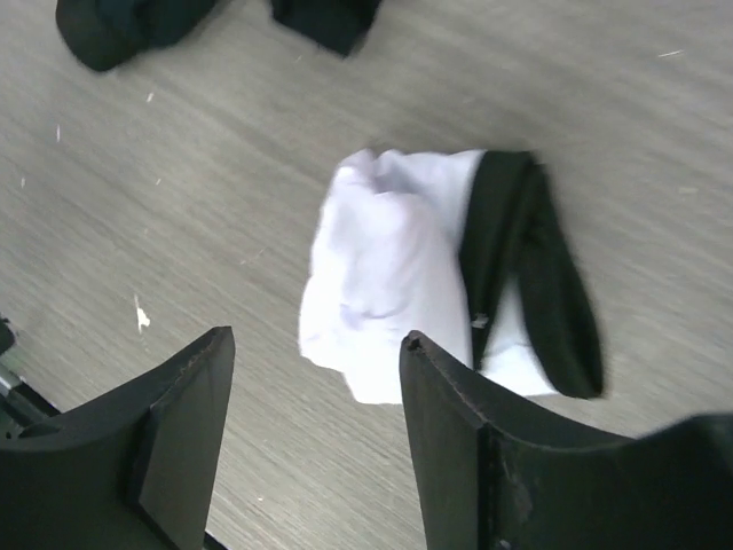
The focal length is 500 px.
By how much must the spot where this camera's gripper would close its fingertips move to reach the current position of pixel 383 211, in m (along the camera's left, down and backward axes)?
(-0.022, -0.044, -0.040)

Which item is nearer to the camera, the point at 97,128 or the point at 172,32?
the point at 172,32

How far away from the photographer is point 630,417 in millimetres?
232

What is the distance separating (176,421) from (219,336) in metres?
0.043

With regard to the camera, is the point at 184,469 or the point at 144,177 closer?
the point at 184,469

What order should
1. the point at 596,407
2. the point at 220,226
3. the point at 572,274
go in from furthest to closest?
1. the point at 220,226
2. the point at 596,407
3. the point at 572,274

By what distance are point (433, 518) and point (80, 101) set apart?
0.289m

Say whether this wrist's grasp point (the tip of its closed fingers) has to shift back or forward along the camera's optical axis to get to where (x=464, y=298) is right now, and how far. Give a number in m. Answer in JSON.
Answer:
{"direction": "forward", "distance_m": 0.064}

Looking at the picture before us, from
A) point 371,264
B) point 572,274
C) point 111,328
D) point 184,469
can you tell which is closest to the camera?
point 184,469

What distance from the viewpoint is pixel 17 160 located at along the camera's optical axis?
29.2cm

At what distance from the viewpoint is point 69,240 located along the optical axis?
11.48 inches

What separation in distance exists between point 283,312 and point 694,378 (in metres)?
0.192

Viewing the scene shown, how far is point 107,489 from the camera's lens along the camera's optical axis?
6.2 cm

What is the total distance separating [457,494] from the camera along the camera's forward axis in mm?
90

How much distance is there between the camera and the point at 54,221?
292 millimetres

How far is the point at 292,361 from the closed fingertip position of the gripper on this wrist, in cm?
12.6

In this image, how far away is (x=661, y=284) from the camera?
221mm

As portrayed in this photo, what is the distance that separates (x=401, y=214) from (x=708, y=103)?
0.428 feet

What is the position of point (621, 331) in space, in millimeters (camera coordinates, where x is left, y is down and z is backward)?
(-112, 25, -228)

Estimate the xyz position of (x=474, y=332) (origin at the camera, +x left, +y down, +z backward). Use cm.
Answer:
(-4.6, 2.5, -21.6)

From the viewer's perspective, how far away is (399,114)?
234mm

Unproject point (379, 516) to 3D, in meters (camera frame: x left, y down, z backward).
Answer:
(-0.007, 0.132, -0.271)

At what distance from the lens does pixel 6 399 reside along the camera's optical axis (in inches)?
12.81

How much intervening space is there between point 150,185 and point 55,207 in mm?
73

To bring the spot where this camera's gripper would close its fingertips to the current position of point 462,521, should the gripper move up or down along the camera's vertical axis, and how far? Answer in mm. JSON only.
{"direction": "down", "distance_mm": 23}

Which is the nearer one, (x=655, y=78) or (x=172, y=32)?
(x=655, y=78)

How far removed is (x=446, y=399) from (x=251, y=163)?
0.194m
